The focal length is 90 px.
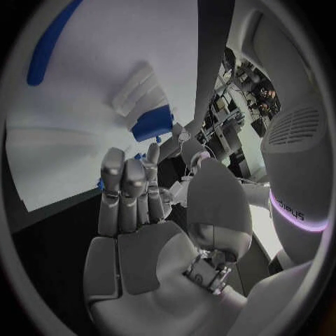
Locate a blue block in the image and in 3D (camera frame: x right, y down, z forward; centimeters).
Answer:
(151,124), at (-2.0, -5.0, 13.1)

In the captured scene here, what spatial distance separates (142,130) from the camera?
5.21 inches

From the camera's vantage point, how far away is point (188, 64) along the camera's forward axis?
0.098 metres

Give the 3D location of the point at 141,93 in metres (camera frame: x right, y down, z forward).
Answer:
(-0.029, -0.070, 0.097)

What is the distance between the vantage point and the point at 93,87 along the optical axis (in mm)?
60

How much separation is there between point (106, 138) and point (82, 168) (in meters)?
0.080

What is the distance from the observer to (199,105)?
245mm

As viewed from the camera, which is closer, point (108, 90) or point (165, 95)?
point (108, 90)

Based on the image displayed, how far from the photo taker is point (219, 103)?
112.2cm

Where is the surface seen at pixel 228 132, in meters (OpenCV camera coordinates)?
(0.890, -0.394, 1.120)

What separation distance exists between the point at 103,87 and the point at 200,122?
1.430ft

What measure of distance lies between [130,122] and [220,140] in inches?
51.81

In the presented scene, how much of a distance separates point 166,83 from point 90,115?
10.4 cm

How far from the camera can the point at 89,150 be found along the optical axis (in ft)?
0.405

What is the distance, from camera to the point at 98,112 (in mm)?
88

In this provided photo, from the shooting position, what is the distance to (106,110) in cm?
9.3

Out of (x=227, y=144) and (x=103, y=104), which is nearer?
(x=103, y=104)

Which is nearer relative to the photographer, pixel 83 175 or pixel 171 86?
pixel 171 86
